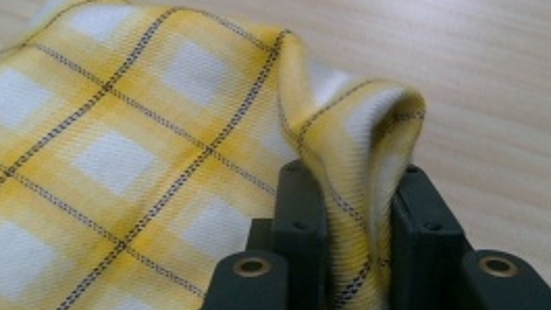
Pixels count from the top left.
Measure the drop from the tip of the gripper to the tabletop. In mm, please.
around 40 millimeters
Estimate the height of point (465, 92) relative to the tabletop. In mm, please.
around 0 millimeters
